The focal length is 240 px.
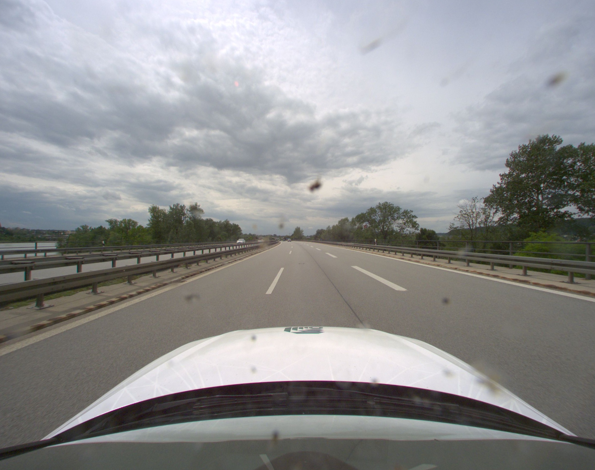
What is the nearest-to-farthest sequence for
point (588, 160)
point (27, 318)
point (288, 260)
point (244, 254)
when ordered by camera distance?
point (27, 318) < point (288, 260) < point (244, 254) < point (588, 160)

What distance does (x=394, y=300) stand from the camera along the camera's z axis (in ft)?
17.9

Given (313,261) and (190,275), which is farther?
(313,261)

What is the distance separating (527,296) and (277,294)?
5946mm

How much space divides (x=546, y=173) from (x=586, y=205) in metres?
7.37

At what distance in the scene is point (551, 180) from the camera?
4264cm

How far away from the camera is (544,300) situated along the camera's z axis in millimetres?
5015

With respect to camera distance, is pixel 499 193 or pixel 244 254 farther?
pixel 499 193

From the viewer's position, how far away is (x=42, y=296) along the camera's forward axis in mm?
5619

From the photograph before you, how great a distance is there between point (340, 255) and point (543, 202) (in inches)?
1750

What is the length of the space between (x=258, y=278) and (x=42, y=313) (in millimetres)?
5664

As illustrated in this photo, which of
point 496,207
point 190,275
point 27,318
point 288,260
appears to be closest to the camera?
point 27,318

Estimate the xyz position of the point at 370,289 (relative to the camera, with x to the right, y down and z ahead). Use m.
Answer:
(2.06, 1.53, 6.71)

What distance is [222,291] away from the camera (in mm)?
6970

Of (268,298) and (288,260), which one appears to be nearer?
(268,298)

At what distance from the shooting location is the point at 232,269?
11.9 m

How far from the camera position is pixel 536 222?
45.1 meters

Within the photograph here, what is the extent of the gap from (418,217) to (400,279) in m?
60.8

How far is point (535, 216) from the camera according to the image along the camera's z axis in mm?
39446

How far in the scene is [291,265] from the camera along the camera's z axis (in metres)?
13.2

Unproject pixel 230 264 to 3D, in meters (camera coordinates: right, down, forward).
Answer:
(-4.14, 1.80, 14.76)

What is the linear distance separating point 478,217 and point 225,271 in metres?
61.4

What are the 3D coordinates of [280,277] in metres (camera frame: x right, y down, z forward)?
(-0.67, 1.63, 9.32)
